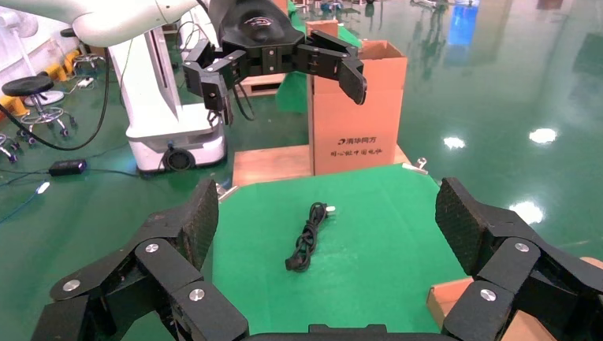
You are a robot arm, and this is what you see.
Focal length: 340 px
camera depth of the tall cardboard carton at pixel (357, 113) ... 1.46 meters
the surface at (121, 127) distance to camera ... 2.75 meters
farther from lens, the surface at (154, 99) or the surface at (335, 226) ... The surface at (154, 99)
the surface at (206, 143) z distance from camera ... 2.18 meters
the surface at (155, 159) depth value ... 2.14 meters
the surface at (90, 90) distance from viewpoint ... 3.30 meters
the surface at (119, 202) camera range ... 1.97 meters
